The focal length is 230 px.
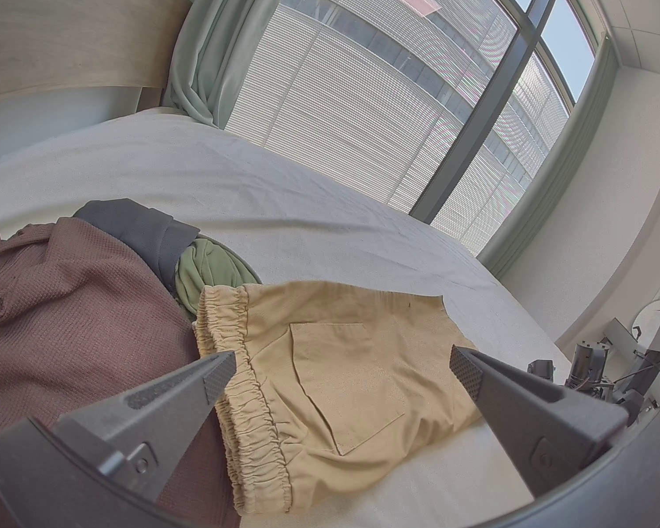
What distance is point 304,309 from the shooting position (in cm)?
22.1

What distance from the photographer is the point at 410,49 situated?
0.84m

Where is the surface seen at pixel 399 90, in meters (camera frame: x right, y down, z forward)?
(0.376, -0.929, 0.989)

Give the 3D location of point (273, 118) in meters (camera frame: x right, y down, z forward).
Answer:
(-0.284, -0.713, 0.973)

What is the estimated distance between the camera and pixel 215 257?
0.24 meters

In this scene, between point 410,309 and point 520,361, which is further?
point 520,361

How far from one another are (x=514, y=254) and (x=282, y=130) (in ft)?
6.73

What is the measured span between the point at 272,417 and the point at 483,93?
71.54 inches

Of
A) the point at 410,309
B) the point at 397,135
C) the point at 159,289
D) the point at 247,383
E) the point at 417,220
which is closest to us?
the point at 247,383

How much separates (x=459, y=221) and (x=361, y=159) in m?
0.89

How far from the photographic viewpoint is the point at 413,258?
68.4 cm

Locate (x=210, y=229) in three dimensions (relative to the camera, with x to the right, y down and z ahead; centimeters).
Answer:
(-18.7, -5.1, 33.0)

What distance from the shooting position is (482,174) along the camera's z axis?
1308mm

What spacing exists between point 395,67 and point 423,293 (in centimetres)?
116.2

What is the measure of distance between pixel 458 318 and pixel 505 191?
1.55m

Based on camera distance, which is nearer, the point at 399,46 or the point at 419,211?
the point at 399,46

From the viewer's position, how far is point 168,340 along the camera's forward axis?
6.23 inches

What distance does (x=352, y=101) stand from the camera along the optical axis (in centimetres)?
99.3

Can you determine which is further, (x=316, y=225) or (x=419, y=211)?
(x=419, y=211)

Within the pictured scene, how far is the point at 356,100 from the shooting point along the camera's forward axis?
0.99m

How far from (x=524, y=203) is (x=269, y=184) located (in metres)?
1.85

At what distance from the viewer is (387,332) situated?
330mm

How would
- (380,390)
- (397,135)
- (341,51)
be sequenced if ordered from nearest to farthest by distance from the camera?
(380,390) < (341,51) < (397,135)
